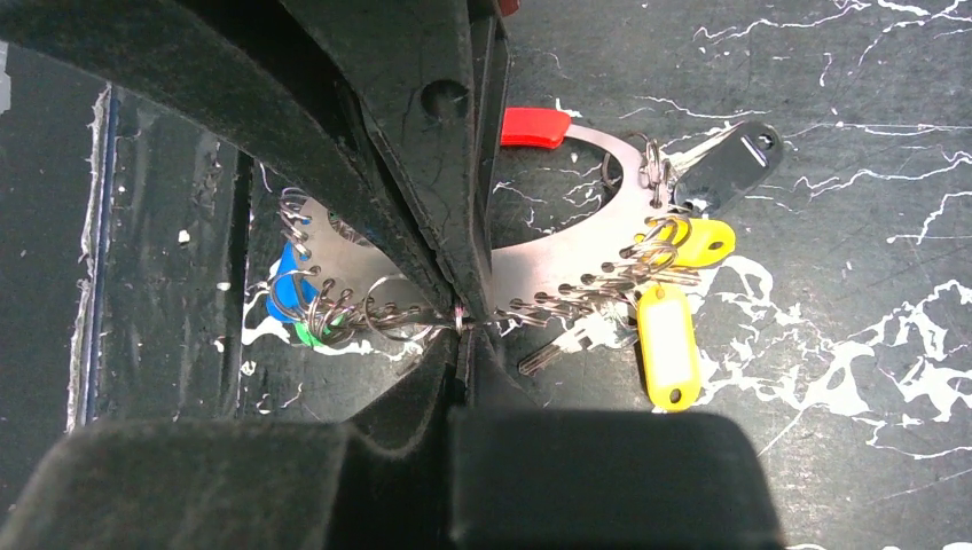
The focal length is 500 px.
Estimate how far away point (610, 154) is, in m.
0.193
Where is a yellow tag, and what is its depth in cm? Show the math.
Location: (666, 331)
Edge pixels: (642, 351), (694, 344)
Size in the image = sqrt((694 - 642)**2 + (351 - 344)**2) = 52 px
Actual size ~ 2.0 cm
Depth = focal length * actual size / size in the image = 500 * 2.0 / 52 = 19.2 cm
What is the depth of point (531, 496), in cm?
3.0
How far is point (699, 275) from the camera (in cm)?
19.1
